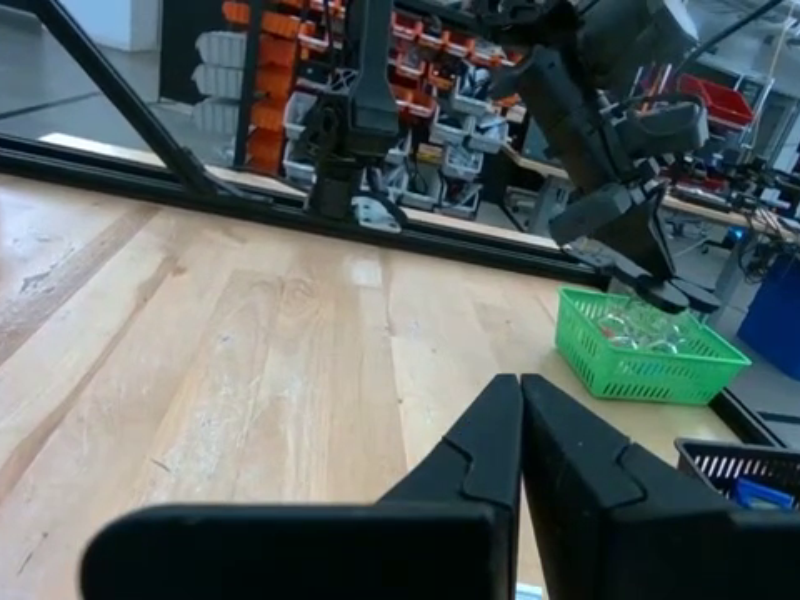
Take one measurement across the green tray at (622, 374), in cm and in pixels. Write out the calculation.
Real size ≈ 16.6 cm
Edges: (556, 338), (742, 369)
Size in pixels = √((742 − 556)² + (369 − 338)²) = 189 px
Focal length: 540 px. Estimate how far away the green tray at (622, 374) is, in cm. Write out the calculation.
Depth = focal length × real size / size in pixels = 540 × 16.6 / 189 = 47.4 cm
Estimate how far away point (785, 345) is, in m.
2.95
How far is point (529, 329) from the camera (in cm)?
55.8
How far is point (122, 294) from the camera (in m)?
0.41
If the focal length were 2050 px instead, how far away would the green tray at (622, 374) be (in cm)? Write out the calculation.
Depth = focal length × real size / size in pixels = 2050 × 16.6 / 189 = 180.1 cm
